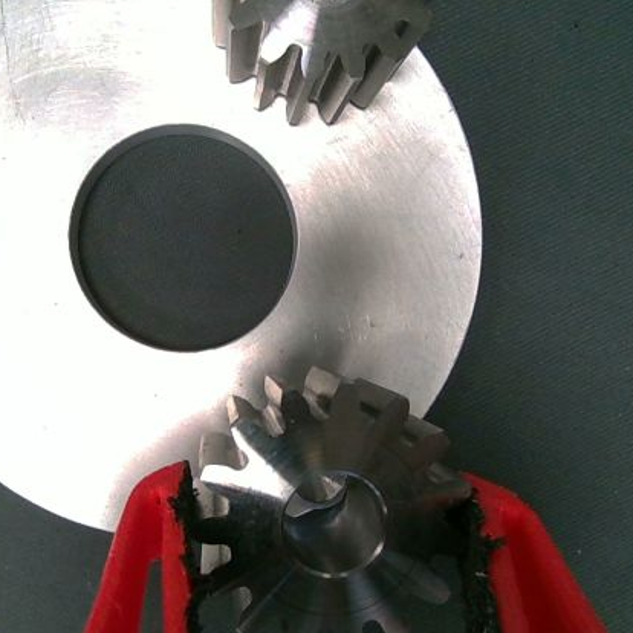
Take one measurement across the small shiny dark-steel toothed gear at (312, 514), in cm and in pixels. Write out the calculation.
Real size ≈ 4.1 cm
Edge pixels: (197, 491), (458, 545)
Size in the image = √((458 - 197)² + (545 - 491)²) = 267 px
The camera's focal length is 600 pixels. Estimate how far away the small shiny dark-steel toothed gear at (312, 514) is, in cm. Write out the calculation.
Depth = focal length × real size / size in the image = 600 × 4.1 / 267 = 9.2 cm
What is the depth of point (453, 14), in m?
0.139
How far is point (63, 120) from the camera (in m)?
0.128
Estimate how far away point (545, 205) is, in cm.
14.3
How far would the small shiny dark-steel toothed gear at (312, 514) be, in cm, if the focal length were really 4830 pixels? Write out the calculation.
Depth = focal length × real size / size in the image = 4830 × 4.1 / 267 = 74.2 cm
